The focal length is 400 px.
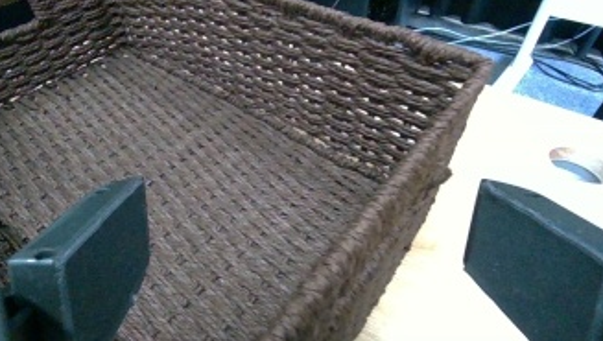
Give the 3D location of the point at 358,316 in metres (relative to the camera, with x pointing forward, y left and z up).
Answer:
(0.196, -0.027, -0.071)

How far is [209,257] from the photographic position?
26.0 cm

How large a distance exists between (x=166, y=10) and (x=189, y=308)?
0.277 metres

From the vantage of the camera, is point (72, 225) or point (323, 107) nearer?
point (72, 225)

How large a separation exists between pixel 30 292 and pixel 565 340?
8.9 centimetres

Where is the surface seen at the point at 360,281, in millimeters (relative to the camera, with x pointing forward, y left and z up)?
(158, -23, -43)

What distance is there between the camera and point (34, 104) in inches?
14.11

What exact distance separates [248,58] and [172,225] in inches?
6.22

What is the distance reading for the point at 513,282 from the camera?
0.084 m

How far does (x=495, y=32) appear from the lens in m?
1.982

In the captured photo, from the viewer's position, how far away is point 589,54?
1863 mm

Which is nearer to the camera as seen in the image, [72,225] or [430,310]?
[72,225]

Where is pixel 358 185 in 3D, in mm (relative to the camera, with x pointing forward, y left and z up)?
(315, -43, -12)

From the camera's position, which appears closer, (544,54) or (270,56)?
(270,56)

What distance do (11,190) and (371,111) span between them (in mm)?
279

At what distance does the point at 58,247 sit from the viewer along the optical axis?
60 millimetres

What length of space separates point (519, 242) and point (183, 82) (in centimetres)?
38.1

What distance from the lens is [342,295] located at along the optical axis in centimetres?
13.8

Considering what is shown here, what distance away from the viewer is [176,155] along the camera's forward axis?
1.084 feet

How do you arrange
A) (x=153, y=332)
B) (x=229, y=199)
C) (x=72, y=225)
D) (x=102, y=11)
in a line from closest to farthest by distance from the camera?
1. (x=72, y=225)
2. (x=153, y=332)
3. (x=229, y=199)
4. (x=102, y=11)

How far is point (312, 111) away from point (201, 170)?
102 millimetres

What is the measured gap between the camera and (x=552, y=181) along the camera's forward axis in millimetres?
346

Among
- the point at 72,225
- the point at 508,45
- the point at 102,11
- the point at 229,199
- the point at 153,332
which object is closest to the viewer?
the point at 72,225
